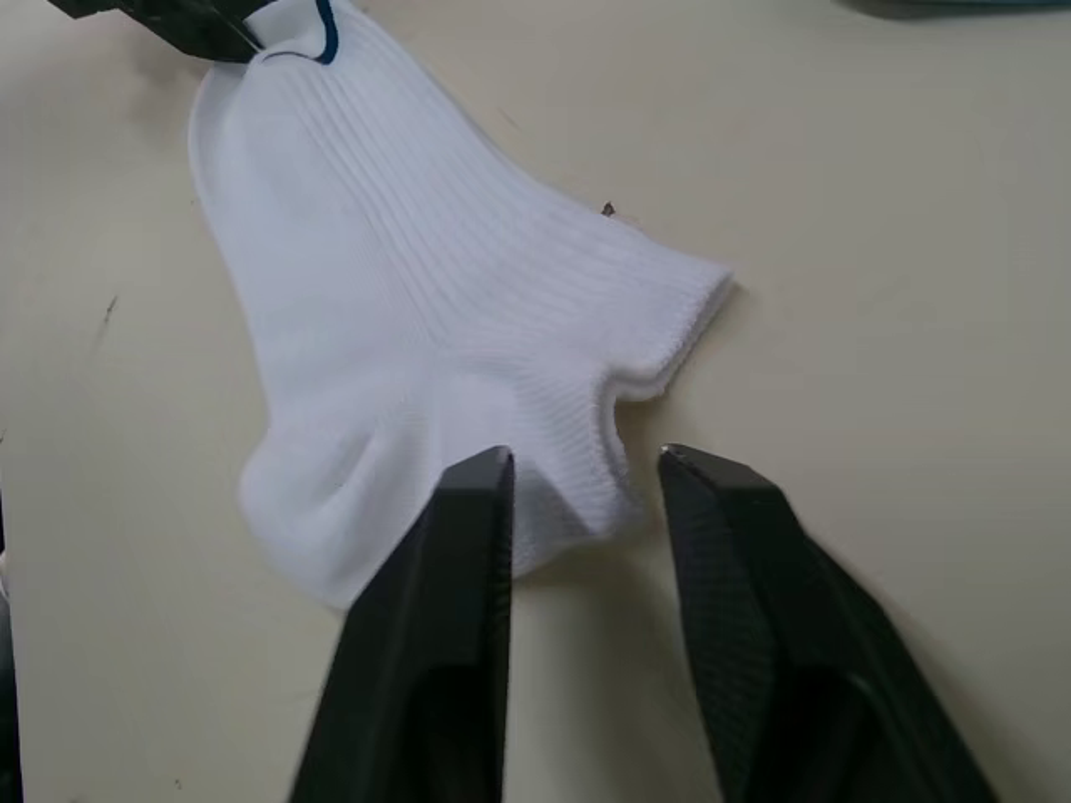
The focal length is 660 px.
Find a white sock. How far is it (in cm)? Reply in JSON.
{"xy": [444, 310], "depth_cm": 14.1}
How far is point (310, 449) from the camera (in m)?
0.130
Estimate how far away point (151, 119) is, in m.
0.246
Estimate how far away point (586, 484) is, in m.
0.099
